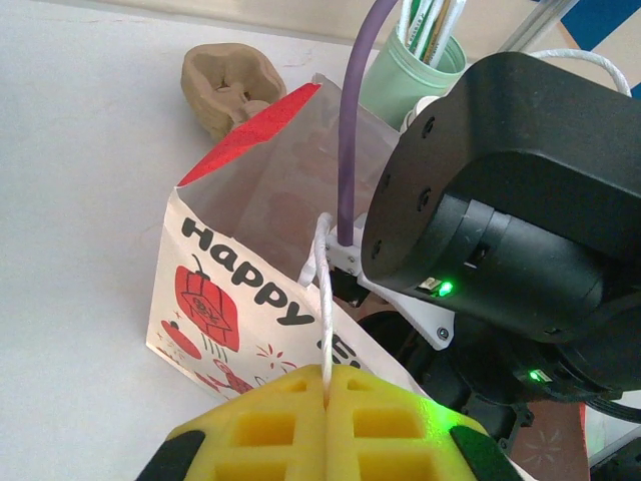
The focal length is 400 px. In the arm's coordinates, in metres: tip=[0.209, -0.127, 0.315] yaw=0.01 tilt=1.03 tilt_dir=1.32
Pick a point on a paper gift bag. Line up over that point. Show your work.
Paper gift bag: at (234, 323)
Where the gripper would land: (189, 446)
Gap right in the image ≈ -0.007 m, after correcting for the viewing angle (in raw pixels, the point is right of the landing spot)
Gap up in the image ≈ 0.047 m
Image right, in the arm's axes = (cos(yaw), sin(yaw)) = (cos(0.01), sin(0.01)) = (1.000, 0.010)
Image up, in the arm's axes = (-sin(yaw), cos(yaw)) = (-0.010, 1.000)
Move = gap right * image right + gap up * image up = -0.007 * (1.000, 0.010) + 0.047 * (-0.010, 1.000) = (-0.007, 0.047) m
Goal = tip + move = (0.209, -0.127) + (-0.007, 0.047) = (0.202, -0.080) m
Length of the move = sqrt((-0.007)^2 + 0.047^2) = 0.048 m
Lined up to begin with (within 0.02 m)? 0.048 >= 0.02, so no
